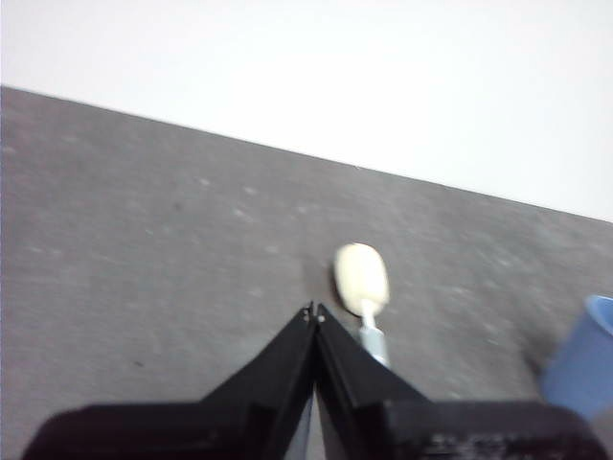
Tell me the distance between the camera and the point at [422, 355]. I need it in inches.
Answer: ~17.6 inches
How far is the point at [56, 355] from me, looking through this camera? I need it in inches.
Answer: ~12.5 inches
Now find how far the point at [464, 29] is from the point at [133, 98]. I need it in inches.
Answer: ~22.3 inches
Estimate the distance that separates the point at [422, 355] and the point at [167, 206]. I need it in inches.
Answer: ~13.4 inches
need distance the point at [226, 159] to the point at [56, 355]
I need it in inches.
Answer: ~17.1 inches
Say the depth of the point at [167, 206]. I need it in inches.
Answer: ~20.9 inches
Estimate the camera's range to the point at [1, 168]. I need it in inches.
Answer: ~19.4 inches
